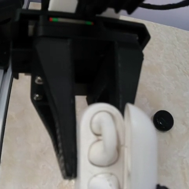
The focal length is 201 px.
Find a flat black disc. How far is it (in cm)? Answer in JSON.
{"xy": [162, 121], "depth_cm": 42.0}
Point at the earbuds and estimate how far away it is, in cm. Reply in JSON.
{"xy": [108, 134], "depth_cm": 9.1}
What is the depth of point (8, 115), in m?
0.38
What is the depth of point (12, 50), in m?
0.13
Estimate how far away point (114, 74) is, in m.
0.12
